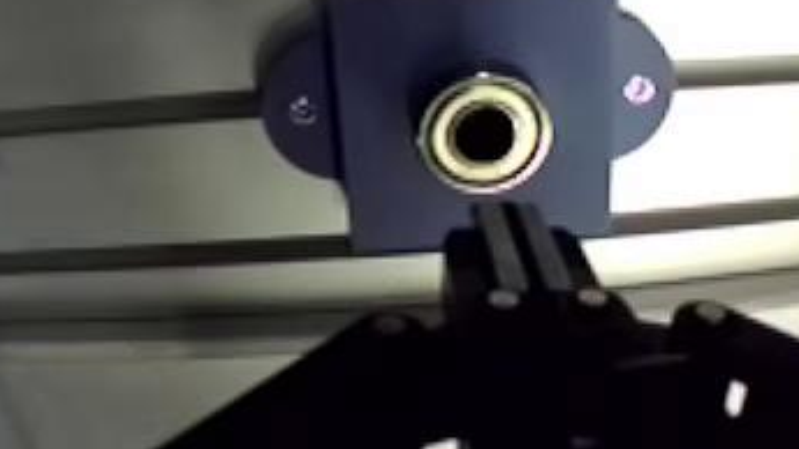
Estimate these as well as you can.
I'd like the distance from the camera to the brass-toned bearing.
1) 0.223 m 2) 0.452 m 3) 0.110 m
1)
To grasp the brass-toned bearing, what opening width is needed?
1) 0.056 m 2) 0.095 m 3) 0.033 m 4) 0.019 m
3)
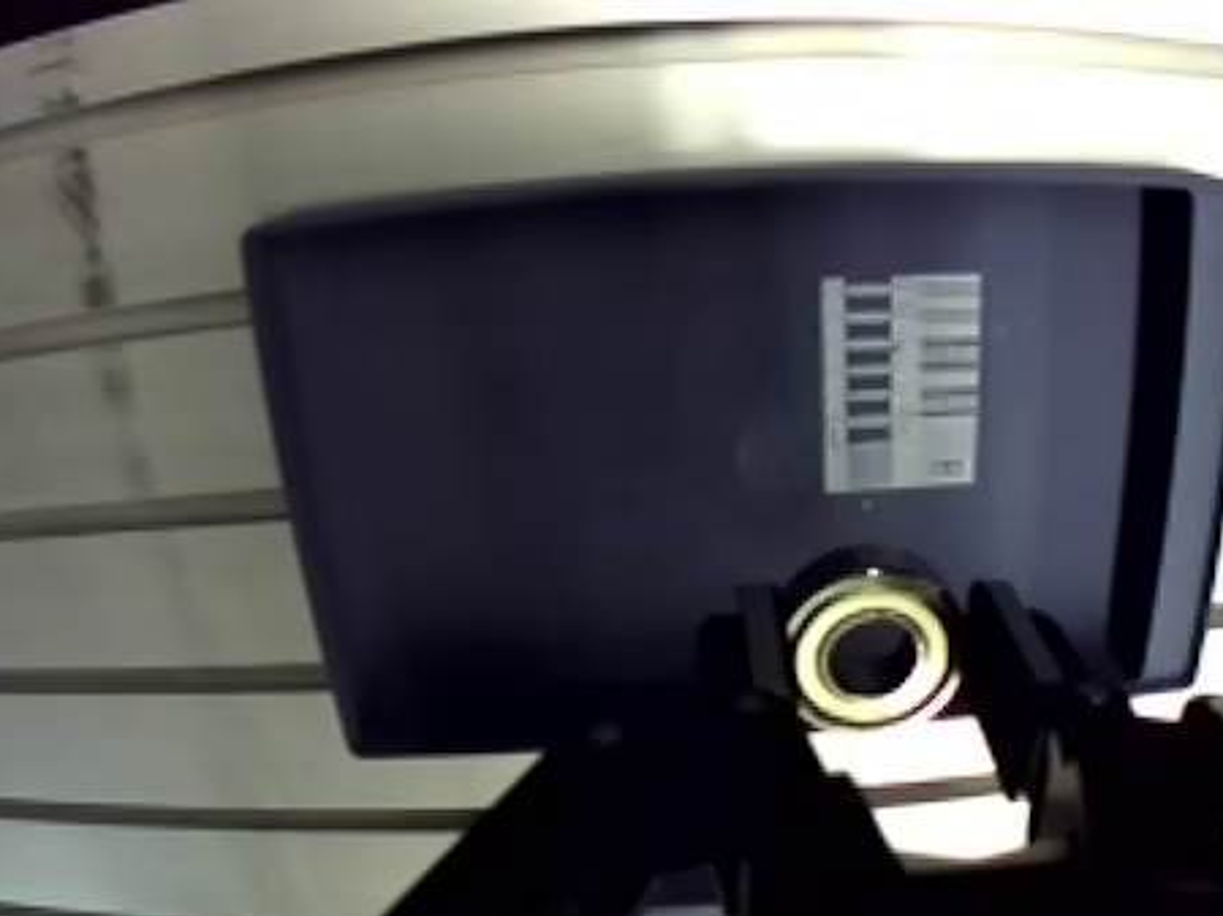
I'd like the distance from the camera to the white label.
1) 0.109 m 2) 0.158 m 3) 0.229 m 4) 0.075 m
3)
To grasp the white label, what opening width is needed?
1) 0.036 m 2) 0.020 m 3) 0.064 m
1)
